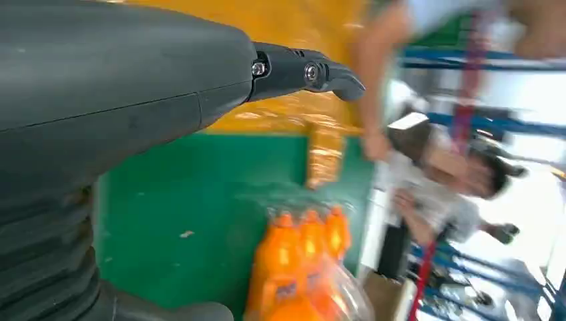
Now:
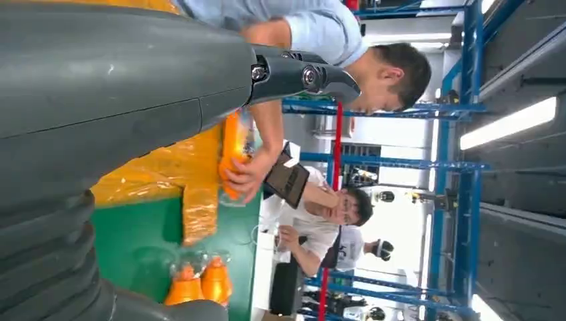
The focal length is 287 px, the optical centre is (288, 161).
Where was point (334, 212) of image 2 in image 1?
[456, 180]
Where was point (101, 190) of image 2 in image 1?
[243, 117]
